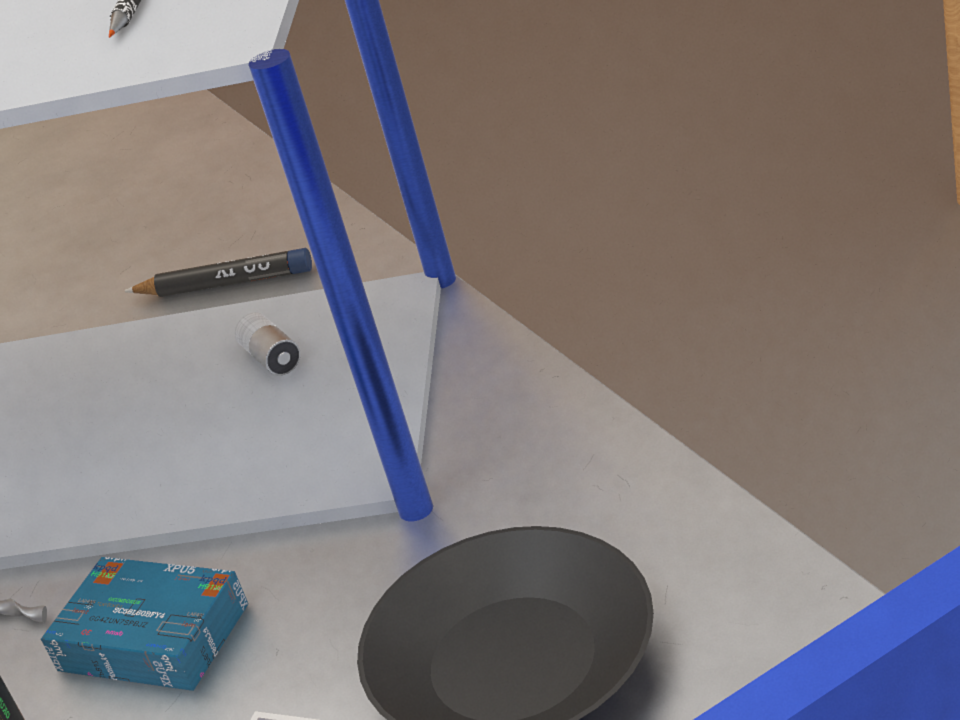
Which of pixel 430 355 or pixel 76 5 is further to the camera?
pixel 430 355

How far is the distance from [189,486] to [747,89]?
1943mm

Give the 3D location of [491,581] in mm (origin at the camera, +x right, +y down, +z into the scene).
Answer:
(6, 121, 911)

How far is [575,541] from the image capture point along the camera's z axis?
2.959 ft

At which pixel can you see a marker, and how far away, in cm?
(226, 273), 124.1 cm

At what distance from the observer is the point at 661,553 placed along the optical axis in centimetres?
91.3

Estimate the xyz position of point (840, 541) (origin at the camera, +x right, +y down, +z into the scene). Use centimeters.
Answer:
(40.8, 20.5, 188.8)

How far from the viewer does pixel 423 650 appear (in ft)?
2.90

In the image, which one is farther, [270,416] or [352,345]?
[270,416]

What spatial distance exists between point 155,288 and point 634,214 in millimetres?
1404

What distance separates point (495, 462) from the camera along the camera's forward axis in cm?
101.0

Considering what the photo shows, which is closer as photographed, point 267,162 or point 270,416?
point 270,416

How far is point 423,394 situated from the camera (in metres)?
1.07

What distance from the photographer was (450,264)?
3.867ft

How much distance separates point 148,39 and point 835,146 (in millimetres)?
1864

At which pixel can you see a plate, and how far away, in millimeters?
[507, 629], 886 millimeters

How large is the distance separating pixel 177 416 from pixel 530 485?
0.27 m

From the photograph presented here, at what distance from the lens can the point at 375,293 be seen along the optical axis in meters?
1.18

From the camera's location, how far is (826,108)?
2690 mm
